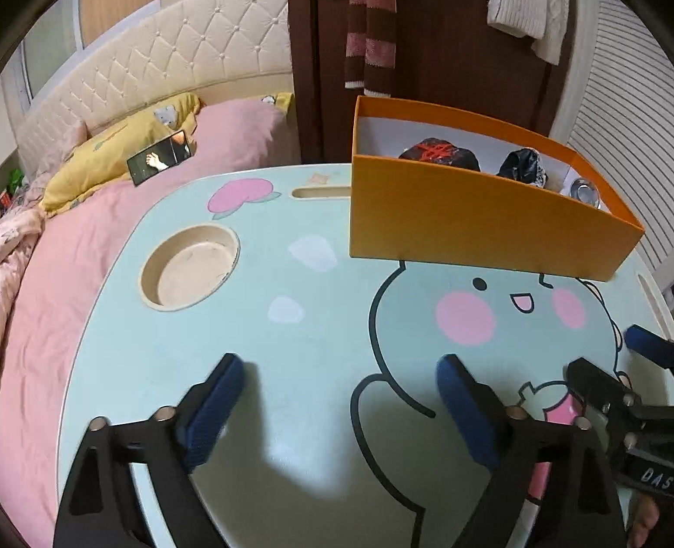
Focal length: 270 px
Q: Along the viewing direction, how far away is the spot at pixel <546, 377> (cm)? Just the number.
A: 11
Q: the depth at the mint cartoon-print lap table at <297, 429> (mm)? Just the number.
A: 99
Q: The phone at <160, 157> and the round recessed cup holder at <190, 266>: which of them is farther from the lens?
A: phone
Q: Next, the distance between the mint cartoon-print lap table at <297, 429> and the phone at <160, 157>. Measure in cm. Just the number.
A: 60
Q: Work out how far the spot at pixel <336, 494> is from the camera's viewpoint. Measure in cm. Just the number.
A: 8
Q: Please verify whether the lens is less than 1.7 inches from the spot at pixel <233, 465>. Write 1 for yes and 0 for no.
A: 0
